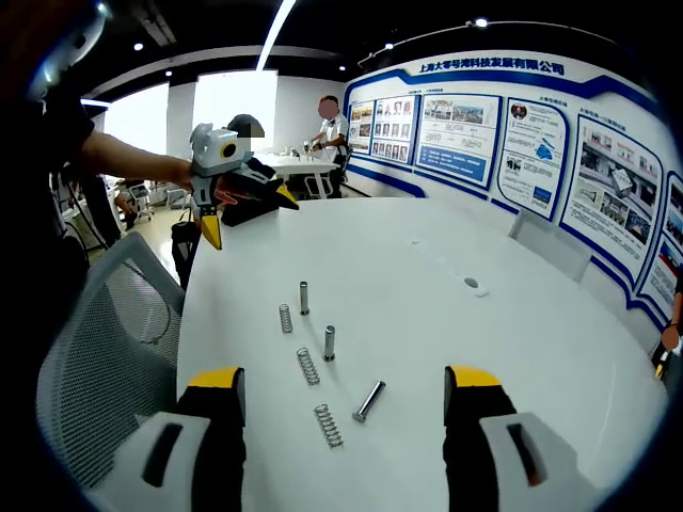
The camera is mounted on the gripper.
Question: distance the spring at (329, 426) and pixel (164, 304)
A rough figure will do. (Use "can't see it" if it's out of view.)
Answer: 34 centimetres

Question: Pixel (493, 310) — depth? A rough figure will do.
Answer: 39 centimetres

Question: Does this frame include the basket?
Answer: no

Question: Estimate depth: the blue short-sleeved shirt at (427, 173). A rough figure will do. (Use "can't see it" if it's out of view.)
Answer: can't see it

